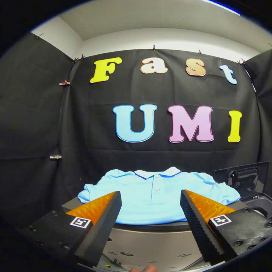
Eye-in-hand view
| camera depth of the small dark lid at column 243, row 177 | 37.7 centimeters. |
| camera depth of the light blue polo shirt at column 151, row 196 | 24.6 centimeters. |
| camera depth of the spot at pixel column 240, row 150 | 82.9 centimeters. |
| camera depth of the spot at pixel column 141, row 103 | 92.9 centimeters. |
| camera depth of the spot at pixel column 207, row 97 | 87.6 centimeters. |
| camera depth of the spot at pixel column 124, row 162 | 92.8 centimeters. |
